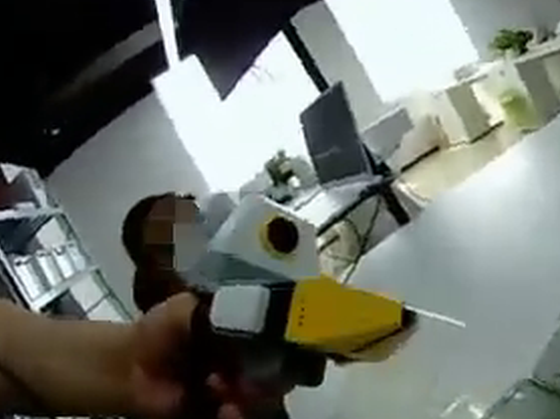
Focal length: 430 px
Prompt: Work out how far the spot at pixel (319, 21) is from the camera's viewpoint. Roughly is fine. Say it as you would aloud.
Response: Four hundred fifty-eight centimetres.

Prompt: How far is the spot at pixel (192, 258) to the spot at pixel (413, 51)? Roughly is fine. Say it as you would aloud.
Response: Five hundred six centimetres.

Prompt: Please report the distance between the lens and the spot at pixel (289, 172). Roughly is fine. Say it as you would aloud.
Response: Three hundred eight centimetres.

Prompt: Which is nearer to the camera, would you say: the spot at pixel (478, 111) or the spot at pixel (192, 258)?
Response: The spot at pixel (192, 258).

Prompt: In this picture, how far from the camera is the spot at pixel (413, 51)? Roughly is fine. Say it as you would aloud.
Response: Four hundred sixty-eight centimetres.

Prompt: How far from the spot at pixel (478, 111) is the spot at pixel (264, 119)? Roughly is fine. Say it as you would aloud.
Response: Two hundred twenty-nine centimetres.

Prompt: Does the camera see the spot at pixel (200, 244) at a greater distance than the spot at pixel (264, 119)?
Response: No.

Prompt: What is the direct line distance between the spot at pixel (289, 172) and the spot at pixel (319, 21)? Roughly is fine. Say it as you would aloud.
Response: Two hundred forty-two centimetres.

